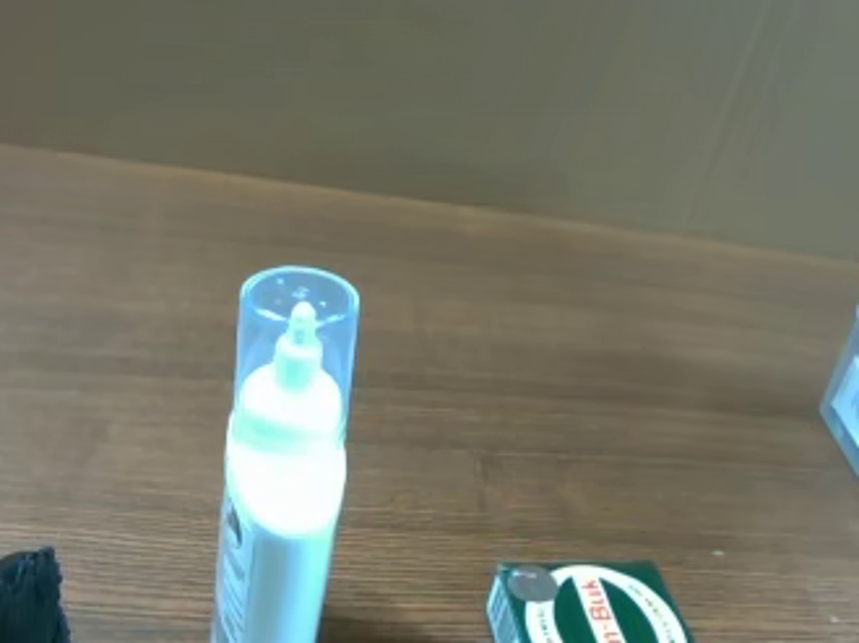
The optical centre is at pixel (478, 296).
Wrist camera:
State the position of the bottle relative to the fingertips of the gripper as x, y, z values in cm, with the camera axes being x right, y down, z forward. (-4.0, -2.7, 10.1)
